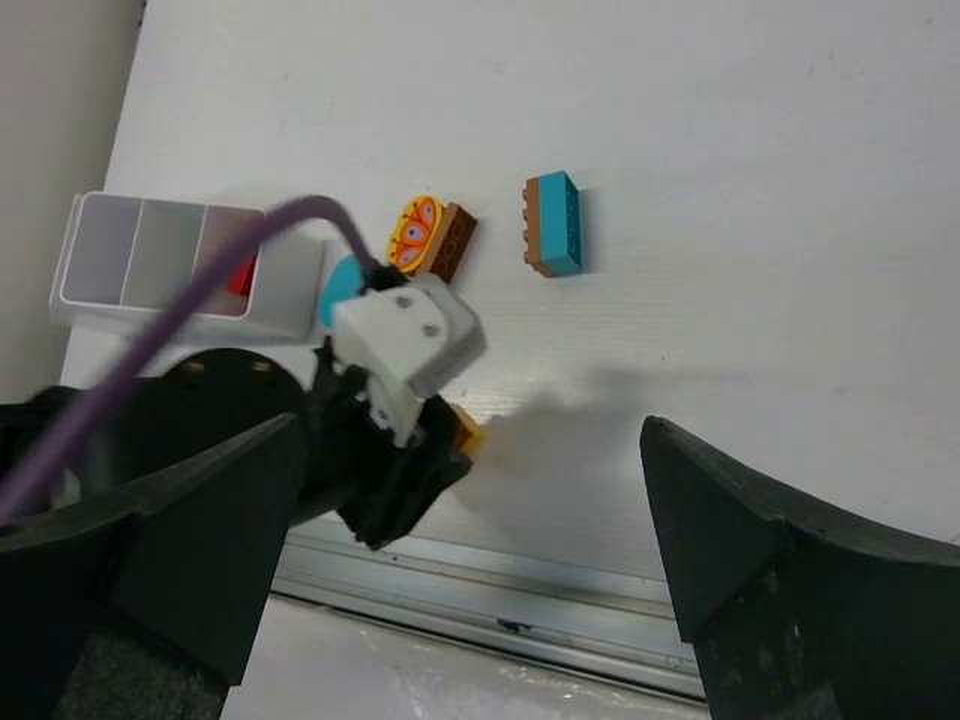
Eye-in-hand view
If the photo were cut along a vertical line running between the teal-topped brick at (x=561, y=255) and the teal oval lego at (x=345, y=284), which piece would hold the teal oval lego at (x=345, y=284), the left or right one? Left
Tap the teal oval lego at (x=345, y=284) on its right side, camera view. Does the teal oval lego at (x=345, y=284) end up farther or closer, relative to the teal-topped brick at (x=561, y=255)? Farther
